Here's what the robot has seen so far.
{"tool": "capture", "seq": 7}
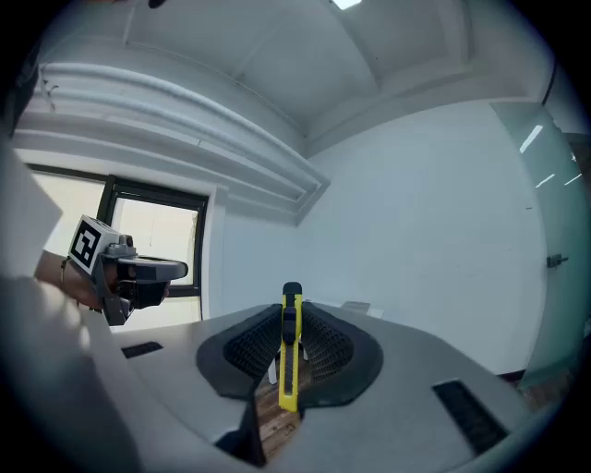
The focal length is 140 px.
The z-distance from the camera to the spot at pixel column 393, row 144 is 1038 mm.
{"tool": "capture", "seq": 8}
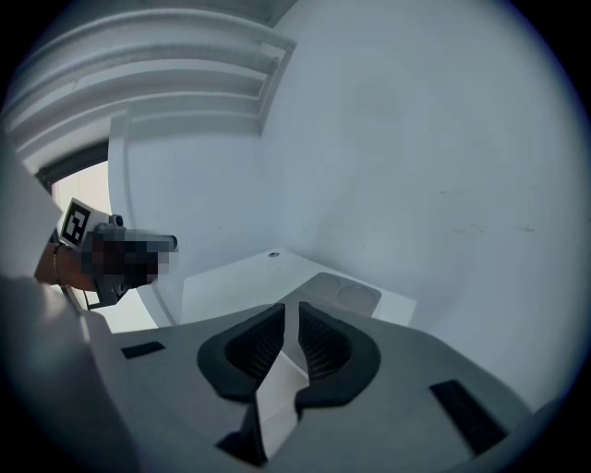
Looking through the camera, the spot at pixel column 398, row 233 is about 408 mm away.
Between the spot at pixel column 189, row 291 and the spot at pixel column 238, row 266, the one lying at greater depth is the spot at pixel column 238, row 266.
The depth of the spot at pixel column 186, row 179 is 702 mm.
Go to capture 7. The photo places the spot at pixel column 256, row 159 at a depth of 1075 mm.
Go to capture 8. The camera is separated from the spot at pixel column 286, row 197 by 843 mm.
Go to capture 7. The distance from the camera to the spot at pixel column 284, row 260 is 1559 mm.
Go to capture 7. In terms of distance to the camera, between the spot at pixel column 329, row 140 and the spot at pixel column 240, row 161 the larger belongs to the spot at pixel column 329, row 140.
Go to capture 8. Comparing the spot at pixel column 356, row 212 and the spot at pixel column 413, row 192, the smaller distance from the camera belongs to the spot at pixel column 413, row 192.
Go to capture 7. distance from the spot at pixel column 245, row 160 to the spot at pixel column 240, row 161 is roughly 44 mm
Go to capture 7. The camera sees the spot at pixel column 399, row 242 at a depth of 985 mm.
